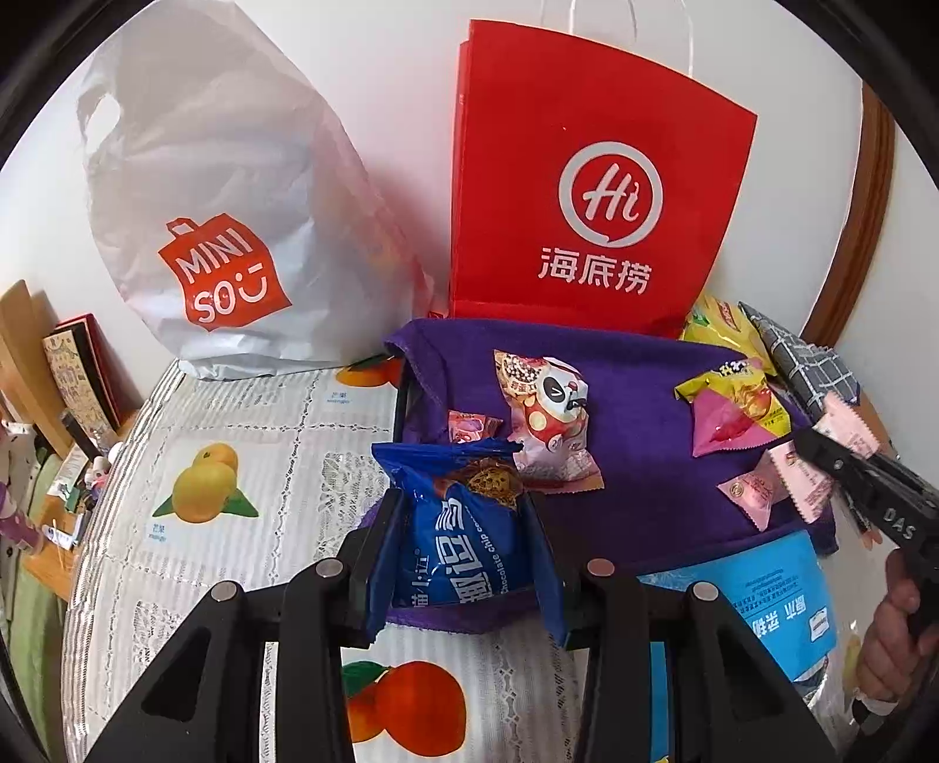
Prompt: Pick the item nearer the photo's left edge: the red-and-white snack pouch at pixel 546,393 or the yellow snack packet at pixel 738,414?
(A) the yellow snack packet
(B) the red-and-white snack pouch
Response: (B)

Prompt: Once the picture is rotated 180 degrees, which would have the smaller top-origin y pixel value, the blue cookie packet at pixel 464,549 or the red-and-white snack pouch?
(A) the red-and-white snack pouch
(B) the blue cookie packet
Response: (B)

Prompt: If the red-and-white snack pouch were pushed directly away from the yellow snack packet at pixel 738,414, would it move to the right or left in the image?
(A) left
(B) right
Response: (A)

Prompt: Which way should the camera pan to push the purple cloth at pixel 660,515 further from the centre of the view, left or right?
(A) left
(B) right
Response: (A)

